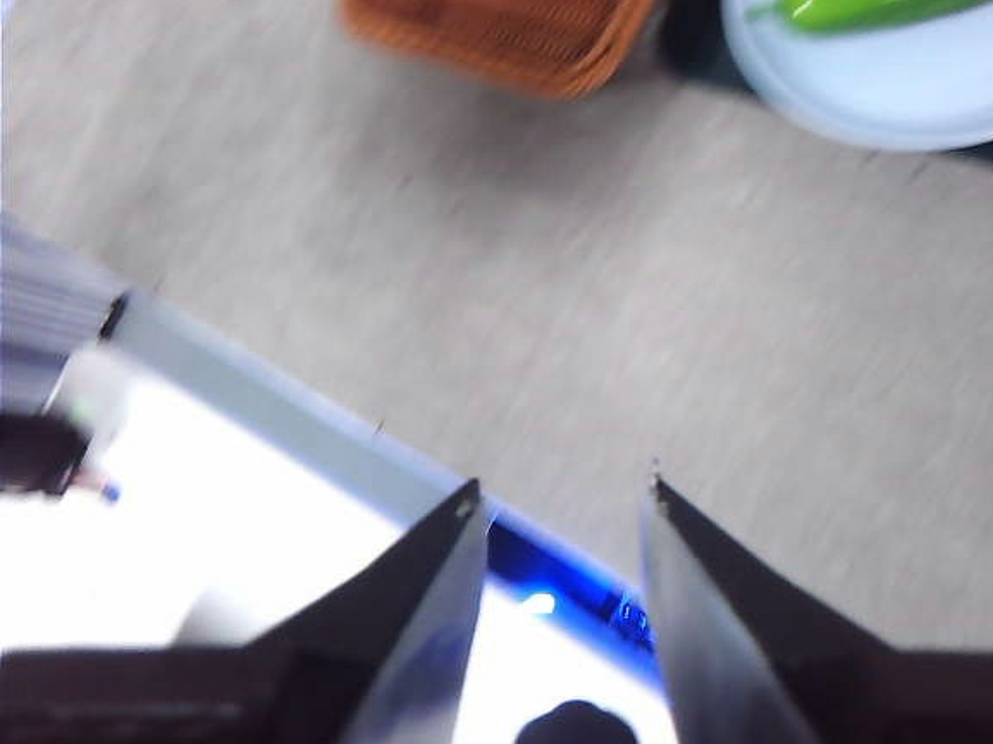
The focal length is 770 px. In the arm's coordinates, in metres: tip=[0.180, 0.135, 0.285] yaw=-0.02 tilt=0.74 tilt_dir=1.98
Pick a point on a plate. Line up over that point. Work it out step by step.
Plate: pixel (981, 74)
Where the gripper would land: (762, 567)
Gap right in the picture ≈ 0.117 m
Gap up in the picture ≈ 0.227 m
Picture right, in the arm's axes = (cos(yaw), sin(yaw)) = (cos(-0.02), sin(-0.02)) = (1.000, -0.020)
Picture up, in the arm's axes = (-sin(yaw), cos(yaw)) = (0.020, 1.000)
Move = gap right × picture right + gap up × picture up = 0.117 × (1.000, -0.020) + 0.227 × (0.020, 1.000) = (0.122, 0.225) m
Goal = tip + move = (0.180, 0.135) + (0.122, 0.225) = (0.302, 0.360) m
Distance to move = √(0.122² + 0.225²) = 0.256 m
Lined up before moving (within 0.02 m)? 0.256 ≥ 0.02, so no
